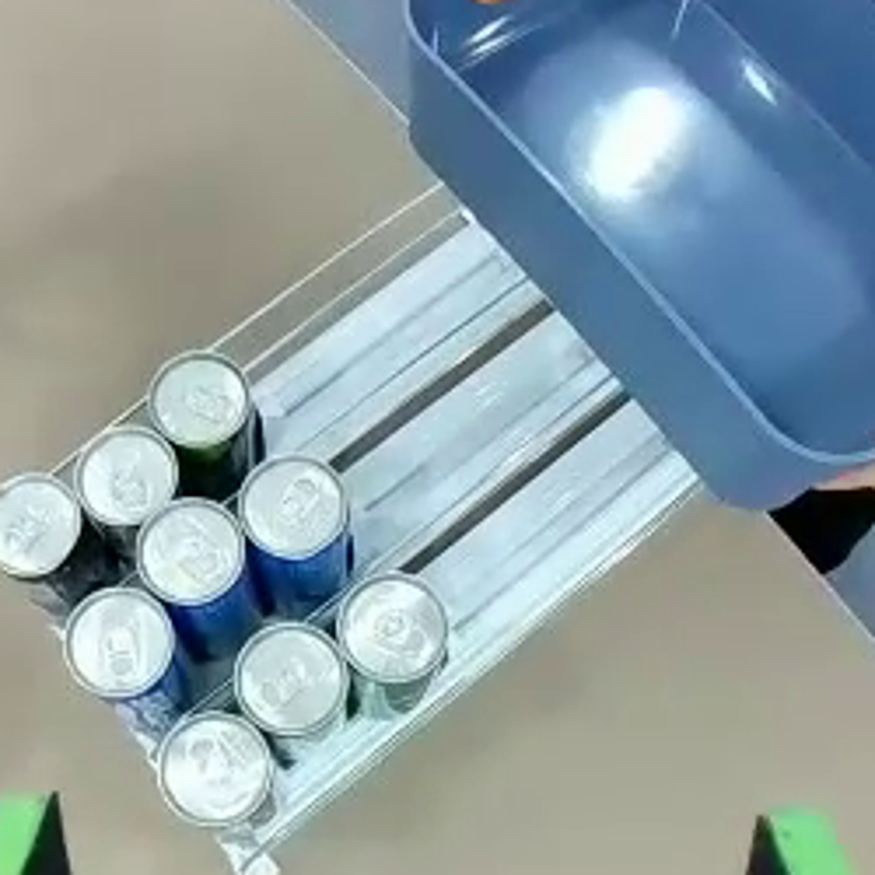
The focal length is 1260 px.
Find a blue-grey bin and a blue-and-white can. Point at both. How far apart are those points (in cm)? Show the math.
Blue-grey bin: at (750, 187), depth: about 58.3 cm
Blue-and-white can: at (292, 502), depth: about 59.0 cm
Difference across the image: about 26.8 cm
Depth difference = 59.0 - 58.3 = 0.7 cm
Total distance = sqrt(difference across the image^2 + depth difference^2) = sqrt(26.8^2 + 0.7^2) = 26.8 cm
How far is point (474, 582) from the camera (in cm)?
71.8
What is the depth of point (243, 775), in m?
0.547
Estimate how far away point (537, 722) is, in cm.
69.9
